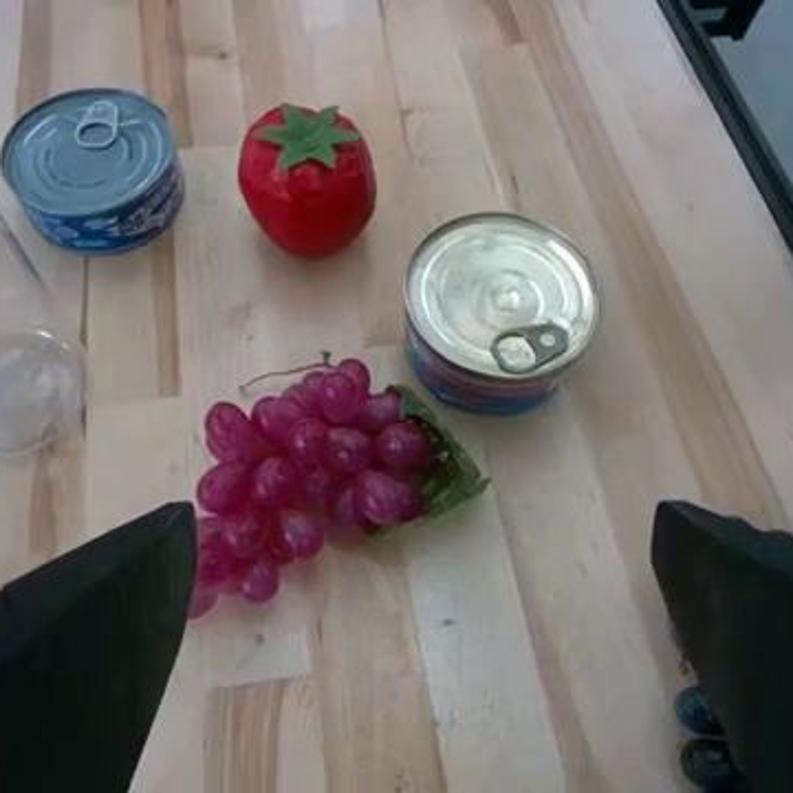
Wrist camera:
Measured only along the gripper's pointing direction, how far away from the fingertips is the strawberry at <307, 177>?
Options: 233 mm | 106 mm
233 mm
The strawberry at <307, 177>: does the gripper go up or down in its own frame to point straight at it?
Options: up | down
up
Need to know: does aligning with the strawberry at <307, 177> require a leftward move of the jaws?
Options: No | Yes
Yes
